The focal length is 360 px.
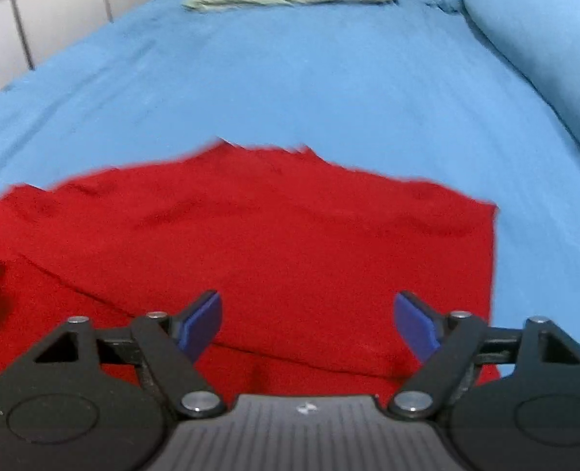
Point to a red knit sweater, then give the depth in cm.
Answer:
(253, 247), 29.5 cm

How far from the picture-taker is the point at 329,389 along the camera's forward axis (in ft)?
0.662

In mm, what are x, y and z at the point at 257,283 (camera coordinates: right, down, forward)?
(-24, 36, 268)

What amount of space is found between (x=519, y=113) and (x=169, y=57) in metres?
0.699

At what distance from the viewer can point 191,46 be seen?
29.20 inches

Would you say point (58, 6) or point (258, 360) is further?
point (58, 6)

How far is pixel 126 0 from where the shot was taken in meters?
1.171

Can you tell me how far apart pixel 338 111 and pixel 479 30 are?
62.8 cm

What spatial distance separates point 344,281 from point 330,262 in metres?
0.022

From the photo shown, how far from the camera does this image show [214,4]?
3.139 feet

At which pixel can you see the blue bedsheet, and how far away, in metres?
(301, 73), 0.575 metres

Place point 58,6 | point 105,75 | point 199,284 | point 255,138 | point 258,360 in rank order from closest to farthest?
point 258,360 → point 199,284 → point 255,138 → point 105,75 → point 58,6

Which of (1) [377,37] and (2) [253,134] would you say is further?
(1) [377,37]

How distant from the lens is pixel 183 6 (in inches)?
41.13

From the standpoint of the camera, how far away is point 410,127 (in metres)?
0.426

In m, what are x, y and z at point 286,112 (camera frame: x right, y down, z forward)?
(-0.006, -0.167, 0.473)

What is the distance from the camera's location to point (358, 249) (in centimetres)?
28.5

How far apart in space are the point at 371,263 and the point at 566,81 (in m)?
0.389

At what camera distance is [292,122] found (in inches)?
17.65
